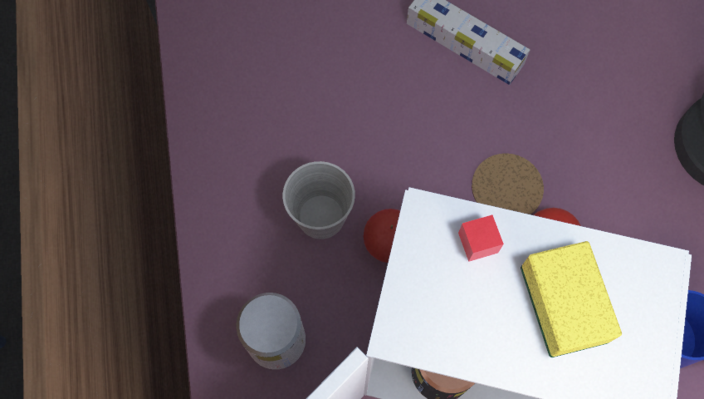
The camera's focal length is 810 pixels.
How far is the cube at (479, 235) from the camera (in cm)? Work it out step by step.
True span ≈ 3.4 cm
Opposite edges: (474, 220), (486, 256)
Span in the image = sqrt((486 - 474)^2 + (256 - 220)^2) = 38 px
Distance from the camera = focal length * true span / span in the image = 810 * 3.4 / 38 = 72.5 cm
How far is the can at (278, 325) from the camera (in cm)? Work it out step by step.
True span ≈ 7.1 cm
Opposite edges: (246, 348), (298, 313)
Span in the image = sqrt((298 - 246)^2 + (348 - 313)^2) = 63 px
Distance from the camera = focal length * true span / span in the image = 810 * 7.1 / 63 = 91.3 cm
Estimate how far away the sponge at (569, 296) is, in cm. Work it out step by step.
True span ≈ 8.9 cm
Opposite edges: (554, 248), (586, 348)
Span in the image = sqrt((586 - 554)^2 + (348 - 248)^2) = 105 px
Distance from the camera = focal length * true span / span in the image = 810 * 8.9 / 105 = 68.7 cm
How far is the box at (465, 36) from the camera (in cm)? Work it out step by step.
True span ≈ 5.5 cm
Opposite edges: (456, 52), (476, 18)
Span in the image = sqrt((476 - 456)^2 + (52 - 18)^2) = 39 px
Distance from the camera = focal length * true span / span in the image = 810 * 5.5 / 39 = 114.2 cm
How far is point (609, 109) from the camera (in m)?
1.13
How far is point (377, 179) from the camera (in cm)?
109.5
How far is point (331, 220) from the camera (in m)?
1.07
